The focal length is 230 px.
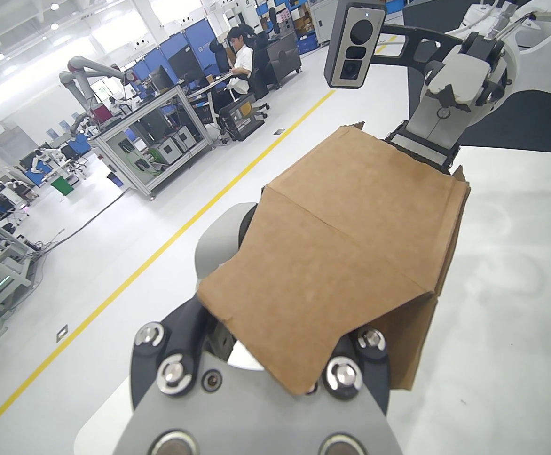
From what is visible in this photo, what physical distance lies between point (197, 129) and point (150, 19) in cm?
517.1

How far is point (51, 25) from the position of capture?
475.5 cm

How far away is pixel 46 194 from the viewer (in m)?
6.440

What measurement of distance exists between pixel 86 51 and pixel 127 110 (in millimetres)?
5704

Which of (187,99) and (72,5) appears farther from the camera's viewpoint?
(72,5)

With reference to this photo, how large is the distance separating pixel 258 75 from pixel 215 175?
8.211ft

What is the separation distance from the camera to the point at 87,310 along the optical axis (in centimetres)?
176.0

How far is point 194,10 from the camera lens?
6.003 m

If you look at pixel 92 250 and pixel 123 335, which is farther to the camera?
pixel 92 250

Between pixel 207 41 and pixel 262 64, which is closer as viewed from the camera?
pixel 262 64

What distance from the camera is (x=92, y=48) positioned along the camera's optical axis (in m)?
5.611

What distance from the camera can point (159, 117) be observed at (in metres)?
3.195

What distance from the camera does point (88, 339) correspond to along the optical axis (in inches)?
60.18

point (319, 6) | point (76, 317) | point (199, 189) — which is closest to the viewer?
point (76, 317)

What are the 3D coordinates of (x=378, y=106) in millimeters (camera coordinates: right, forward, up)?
(999, 2180, 1169)

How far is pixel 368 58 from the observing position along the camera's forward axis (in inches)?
7.99

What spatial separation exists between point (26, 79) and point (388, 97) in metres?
8.656

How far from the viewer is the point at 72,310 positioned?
6.055 ft

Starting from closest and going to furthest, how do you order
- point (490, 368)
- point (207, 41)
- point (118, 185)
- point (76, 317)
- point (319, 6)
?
point (490, 368), point (76, 317), point (118, 185), point (319, 6), point (207, 41)

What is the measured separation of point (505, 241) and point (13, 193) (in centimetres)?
1030.9

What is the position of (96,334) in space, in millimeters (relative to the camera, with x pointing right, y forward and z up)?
(-1334, 1535, -802)

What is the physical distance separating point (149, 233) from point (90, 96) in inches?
72.11

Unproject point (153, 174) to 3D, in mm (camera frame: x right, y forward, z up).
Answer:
(-1564, 2749, 677)
